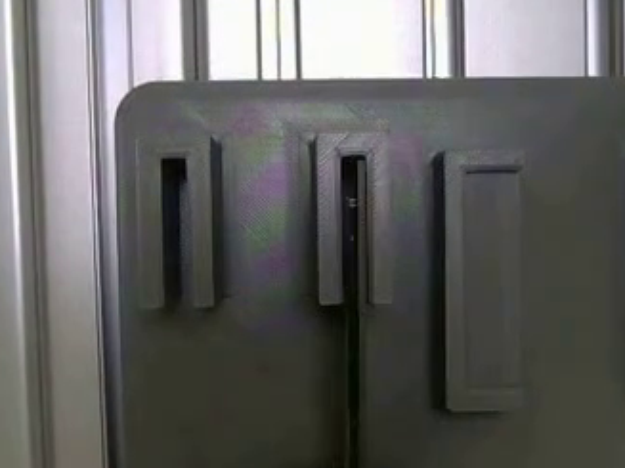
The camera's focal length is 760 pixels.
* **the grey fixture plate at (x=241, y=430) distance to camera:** 6.8 in.
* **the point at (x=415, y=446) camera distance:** 6.9 in.
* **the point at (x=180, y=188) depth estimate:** 6.1 in.
